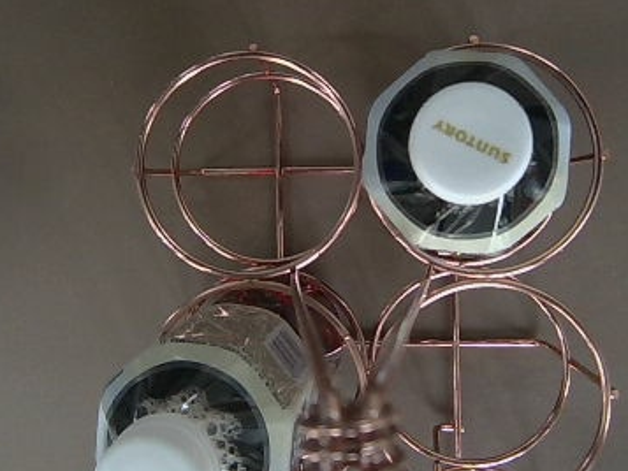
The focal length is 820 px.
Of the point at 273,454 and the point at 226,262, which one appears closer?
the point at 273,454

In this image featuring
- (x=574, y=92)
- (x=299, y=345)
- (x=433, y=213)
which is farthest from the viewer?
(x=574, y=92)

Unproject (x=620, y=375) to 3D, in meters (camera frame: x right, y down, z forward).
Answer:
(0.152, 0.069, 0.417)

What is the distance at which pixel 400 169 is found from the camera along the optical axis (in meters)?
0.243

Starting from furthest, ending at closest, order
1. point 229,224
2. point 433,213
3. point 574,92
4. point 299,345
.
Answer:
1. point 229,224
2. point 574,92
3. point 299,345
4. point 433,213

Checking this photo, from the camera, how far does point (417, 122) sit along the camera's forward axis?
0.212 m

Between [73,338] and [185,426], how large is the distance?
237mm

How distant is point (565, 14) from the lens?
0.408 m

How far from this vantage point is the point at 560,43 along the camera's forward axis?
410mm

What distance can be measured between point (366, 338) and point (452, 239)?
189 millimetres

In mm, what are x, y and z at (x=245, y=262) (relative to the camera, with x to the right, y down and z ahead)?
(-35, 14, 425)

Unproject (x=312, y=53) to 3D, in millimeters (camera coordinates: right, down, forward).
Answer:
(-1, -95, 420)

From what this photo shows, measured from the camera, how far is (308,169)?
42.0cm

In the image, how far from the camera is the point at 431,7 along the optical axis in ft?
1.356

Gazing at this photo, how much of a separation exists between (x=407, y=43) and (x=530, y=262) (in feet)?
0.468

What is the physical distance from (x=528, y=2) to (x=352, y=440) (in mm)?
257

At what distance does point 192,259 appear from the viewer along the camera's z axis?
0.424 m

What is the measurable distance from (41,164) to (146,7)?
101 mm

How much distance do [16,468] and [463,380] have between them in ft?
0.790

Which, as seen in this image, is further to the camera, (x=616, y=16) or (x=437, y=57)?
(x=616, y=16)

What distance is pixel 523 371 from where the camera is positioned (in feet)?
1.381

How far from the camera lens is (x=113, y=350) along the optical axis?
1.434ft

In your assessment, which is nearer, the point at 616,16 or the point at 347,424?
the point at 347,424
